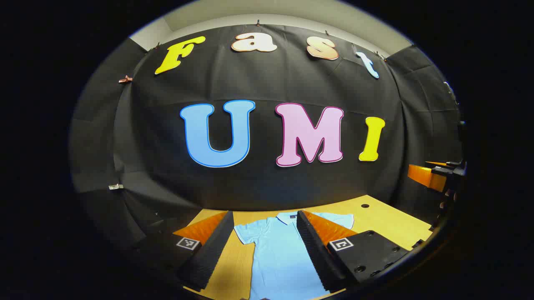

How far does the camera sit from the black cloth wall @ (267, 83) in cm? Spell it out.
fifty-three centimetres

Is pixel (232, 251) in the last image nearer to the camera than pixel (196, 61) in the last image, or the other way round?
pixel (232, 251) in the last image

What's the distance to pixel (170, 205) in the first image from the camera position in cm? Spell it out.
fifty-five centimetres

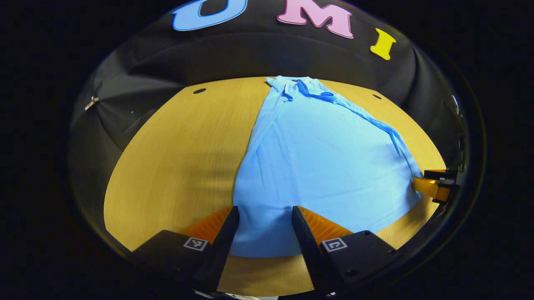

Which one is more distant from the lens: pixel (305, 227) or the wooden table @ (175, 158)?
the wooden table @ (175, 158)

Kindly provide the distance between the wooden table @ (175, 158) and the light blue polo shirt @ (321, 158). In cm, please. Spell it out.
twenty-four centimetres

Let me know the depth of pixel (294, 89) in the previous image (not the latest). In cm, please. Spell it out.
fifty-four centimetres

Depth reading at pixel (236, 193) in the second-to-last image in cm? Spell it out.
sixty-two centimetres

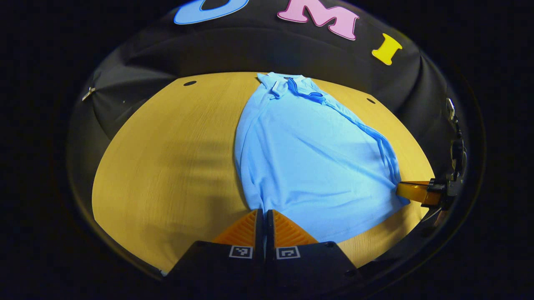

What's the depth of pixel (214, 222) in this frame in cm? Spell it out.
thirteen centimetres

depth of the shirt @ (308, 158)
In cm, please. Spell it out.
twenty centimetres

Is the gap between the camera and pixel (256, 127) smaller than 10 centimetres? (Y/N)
N

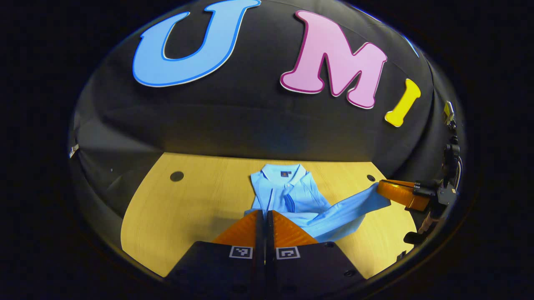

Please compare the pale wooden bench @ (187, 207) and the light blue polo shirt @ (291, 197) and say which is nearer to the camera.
the pale wooden bench

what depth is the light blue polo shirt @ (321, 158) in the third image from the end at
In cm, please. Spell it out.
nineteen centimetres

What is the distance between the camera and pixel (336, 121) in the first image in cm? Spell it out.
fifty-six centimetres

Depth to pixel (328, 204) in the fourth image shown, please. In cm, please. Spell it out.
thirty-six centimetres

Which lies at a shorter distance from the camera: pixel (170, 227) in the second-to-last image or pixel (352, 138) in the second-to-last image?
pixel (170, 227) in the second-to-last image

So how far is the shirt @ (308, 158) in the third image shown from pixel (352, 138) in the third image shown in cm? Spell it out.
thirteen centimetres

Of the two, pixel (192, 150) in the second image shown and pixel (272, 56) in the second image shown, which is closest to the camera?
pixel (192, 150) in the second image shown

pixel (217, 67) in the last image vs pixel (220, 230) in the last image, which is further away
pixel (220, 230) in the last image

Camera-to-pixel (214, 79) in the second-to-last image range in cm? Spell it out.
forty centimetres

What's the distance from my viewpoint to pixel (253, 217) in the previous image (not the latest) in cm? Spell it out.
twelve centimetres

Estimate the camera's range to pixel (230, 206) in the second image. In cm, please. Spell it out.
fourteen centimetres

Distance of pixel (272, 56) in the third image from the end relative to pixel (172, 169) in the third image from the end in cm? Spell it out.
fifty-five centimetres

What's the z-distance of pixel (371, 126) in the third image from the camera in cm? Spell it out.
twenty-nine centimetres

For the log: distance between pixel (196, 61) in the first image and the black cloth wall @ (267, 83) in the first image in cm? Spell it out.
forty-three centimetres

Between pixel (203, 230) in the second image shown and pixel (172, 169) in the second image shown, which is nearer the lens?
pixel (203, 230) in the second image shown

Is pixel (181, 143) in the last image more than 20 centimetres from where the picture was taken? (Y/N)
Y

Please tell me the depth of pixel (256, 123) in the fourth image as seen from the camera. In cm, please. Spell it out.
thirty-six centimetres

